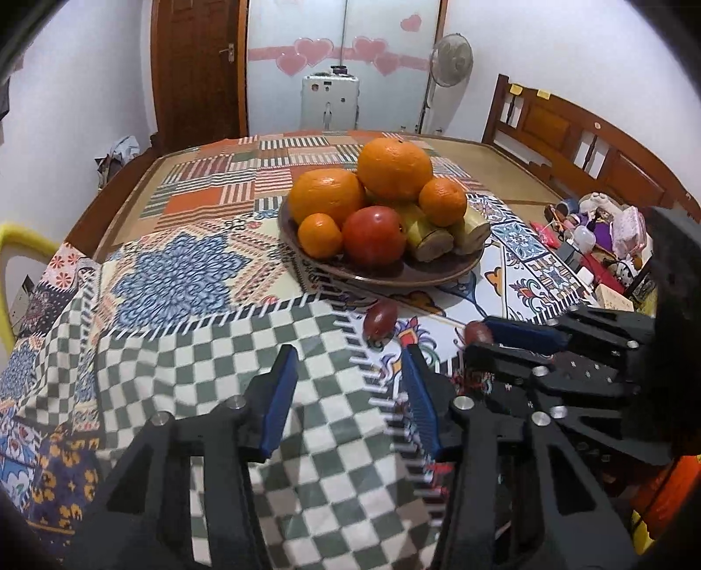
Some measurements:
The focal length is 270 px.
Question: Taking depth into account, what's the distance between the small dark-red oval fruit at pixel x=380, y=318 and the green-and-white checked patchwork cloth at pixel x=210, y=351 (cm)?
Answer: 11.5 cm.

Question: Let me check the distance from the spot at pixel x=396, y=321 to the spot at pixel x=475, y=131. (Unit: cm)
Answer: 193.7 cm.

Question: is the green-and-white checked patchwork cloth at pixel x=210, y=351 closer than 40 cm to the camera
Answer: Yes.

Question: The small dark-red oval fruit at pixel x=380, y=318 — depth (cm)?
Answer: 17.1 cm.

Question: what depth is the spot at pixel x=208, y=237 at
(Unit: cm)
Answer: 24.7 cm.

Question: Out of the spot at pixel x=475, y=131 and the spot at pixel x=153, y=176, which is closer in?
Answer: The spot at pixel x=153, y=176.

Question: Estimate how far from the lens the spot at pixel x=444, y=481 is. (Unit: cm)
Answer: 10.9 cm.

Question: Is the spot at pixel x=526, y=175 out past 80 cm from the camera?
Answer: Yes.

